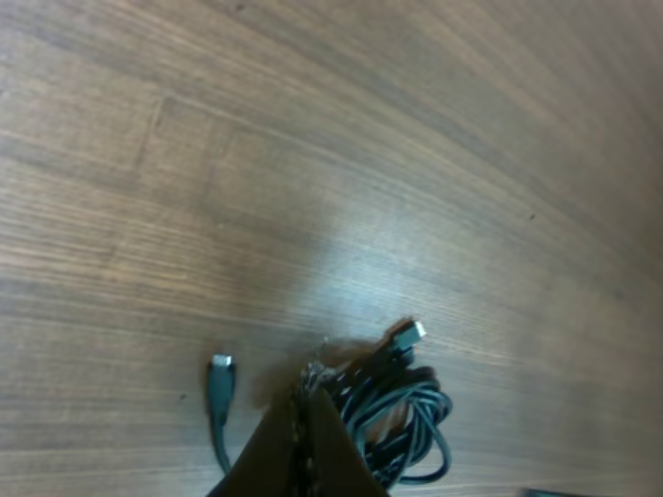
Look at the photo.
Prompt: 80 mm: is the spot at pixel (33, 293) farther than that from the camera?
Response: yes

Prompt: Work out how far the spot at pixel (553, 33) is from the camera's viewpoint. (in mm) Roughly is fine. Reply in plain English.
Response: Looks like 361 mm.

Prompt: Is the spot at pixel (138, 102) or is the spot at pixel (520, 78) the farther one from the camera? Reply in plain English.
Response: The spot at pixel (520, 78) is deeper.

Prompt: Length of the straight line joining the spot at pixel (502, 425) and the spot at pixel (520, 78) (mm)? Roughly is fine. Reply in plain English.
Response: Approximately 313 mm.

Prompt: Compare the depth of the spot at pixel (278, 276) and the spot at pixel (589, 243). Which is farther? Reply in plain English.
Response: Probably the spot at pixel (589, 243).

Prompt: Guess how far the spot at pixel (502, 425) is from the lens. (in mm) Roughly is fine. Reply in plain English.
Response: The camera is 434 mm from the spot at pixel (502, 425).

